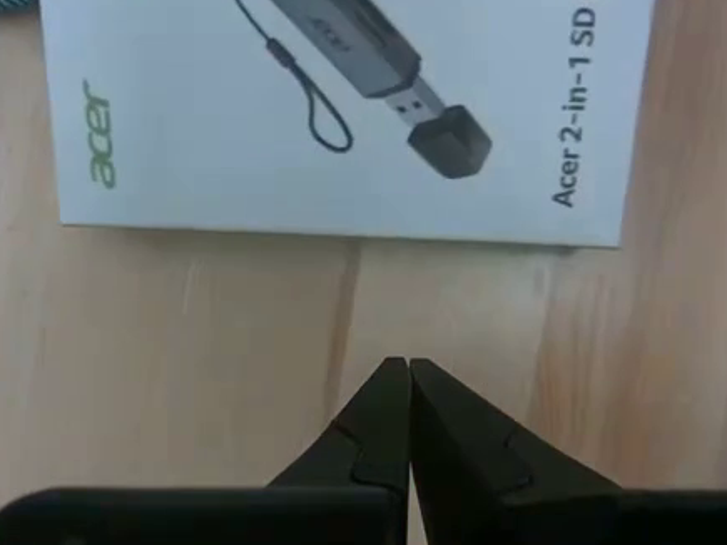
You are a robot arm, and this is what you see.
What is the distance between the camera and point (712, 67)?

about 12.4 centimeters

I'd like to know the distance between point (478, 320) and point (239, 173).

about 6.1 centimeters

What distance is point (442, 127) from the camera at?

about 10.6 centimeters

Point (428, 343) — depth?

about 12.4 centimeters

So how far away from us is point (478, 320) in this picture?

about 12.4 centimeters

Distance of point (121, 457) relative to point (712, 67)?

about 16.3 centimeters

